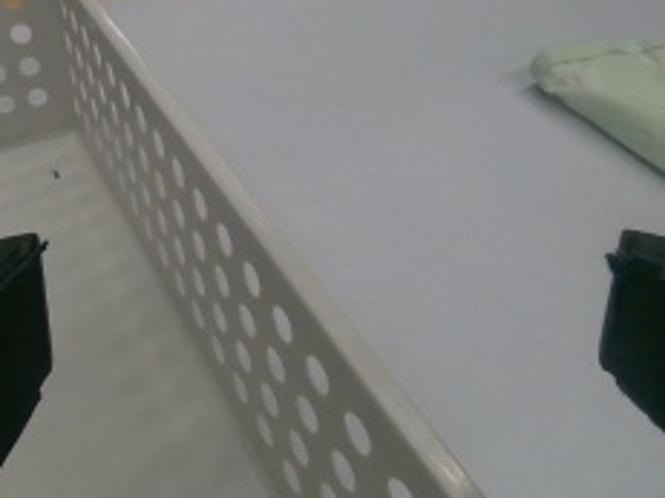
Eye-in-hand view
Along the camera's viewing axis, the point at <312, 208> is eleven inches out.
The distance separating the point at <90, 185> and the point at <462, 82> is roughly eight inches.
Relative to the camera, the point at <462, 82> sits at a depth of fourteen inches.
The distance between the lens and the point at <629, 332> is four inches.
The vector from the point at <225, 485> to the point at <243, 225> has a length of three inches.
